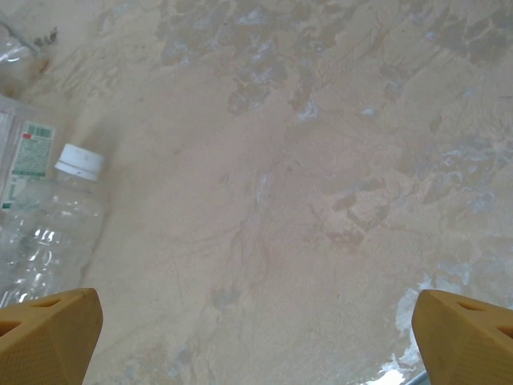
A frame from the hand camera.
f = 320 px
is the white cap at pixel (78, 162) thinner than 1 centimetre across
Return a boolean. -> False
